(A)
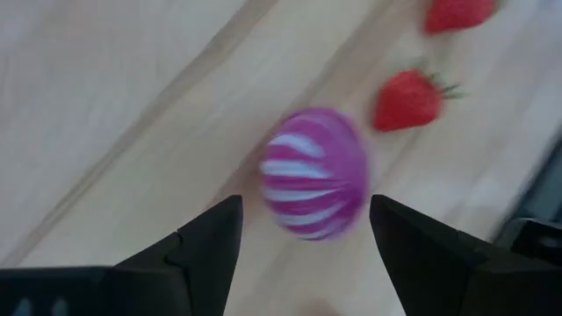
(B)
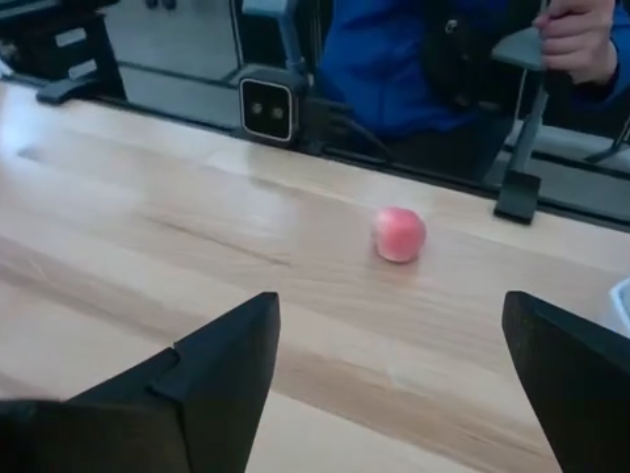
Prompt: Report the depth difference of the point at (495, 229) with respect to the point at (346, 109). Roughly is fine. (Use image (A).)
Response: Roughly 6 centimeters farther from the camera.

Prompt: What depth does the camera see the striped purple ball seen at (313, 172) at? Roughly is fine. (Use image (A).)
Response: Depth: 10 centimeters.

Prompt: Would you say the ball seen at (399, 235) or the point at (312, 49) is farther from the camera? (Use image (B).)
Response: The more distant is the point at (312, 49).

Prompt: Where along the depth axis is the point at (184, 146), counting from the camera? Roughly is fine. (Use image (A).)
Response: It's roughly 13 centimeters from the lens.

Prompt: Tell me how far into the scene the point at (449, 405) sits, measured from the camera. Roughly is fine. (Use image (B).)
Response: About 18 centimeters.

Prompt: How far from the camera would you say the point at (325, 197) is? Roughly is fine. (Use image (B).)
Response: It's about 29 centimeters away.

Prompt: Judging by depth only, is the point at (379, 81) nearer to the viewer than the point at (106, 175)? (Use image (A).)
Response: no

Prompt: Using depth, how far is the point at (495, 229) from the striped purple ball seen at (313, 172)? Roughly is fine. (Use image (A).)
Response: About 19 centimeters, straight-line.

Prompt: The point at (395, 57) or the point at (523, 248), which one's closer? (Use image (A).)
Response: That would be the point at (395, 57).

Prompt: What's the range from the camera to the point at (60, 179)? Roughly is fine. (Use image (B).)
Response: It's roughly 32 centimeters from the lens.

